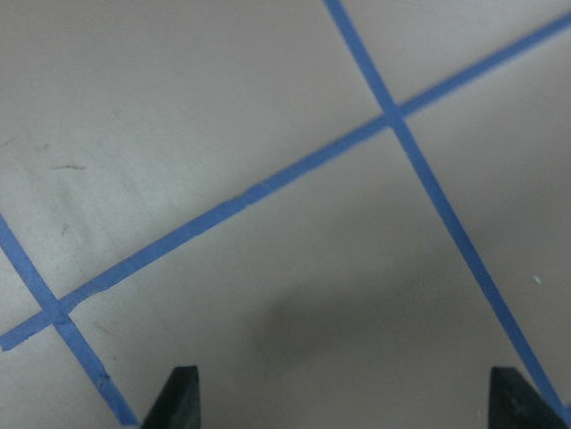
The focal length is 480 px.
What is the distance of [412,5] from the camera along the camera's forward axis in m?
0.308

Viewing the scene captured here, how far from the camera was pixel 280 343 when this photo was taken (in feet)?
1.004

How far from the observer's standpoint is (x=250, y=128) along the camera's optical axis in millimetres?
300

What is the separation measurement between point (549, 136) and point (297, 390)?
0.240m

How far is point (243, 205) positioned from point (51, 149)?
11.9 cm

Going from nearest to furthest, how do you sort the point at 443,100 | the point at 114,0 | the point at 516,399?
1. the point at 516,399
2. the point at 114,0
3. the point at 443,100

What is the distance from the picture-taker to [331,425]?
0.311 metres

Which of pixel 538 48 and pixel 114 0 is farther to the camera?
pixel 538 48

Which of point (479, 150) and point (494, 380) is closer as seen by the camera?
point (494, 380)

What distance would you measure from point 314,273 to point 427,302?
0.258 feet

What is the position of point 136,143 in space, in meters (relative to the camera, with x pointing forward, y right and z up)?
(0.294, -0.091, 0.043)

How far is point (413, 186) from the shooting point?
1.016 feet

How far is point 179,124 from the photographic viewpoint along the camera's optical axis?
29.6cm

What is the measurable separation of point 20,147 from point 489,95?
0.978 ft

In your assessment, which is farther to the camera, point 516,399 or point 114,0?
point 114,0

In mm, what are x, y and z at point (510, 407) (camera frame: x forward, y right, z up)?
(127, 61, -52)

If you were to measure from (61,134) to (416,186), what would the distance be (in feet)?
0.734

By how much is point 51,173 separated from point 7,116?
0.042 m

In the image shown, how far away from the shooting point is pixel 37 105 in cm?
28.9

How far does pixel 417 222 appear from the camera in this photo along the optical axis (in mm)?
311

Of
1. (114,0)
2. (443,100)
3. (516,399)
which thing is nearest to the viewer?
(516,399)

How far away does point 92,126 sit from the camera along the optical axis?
0.292 m

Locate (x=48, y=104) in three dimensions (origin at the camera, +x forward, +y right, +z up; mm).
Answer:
(289, -142, 66)
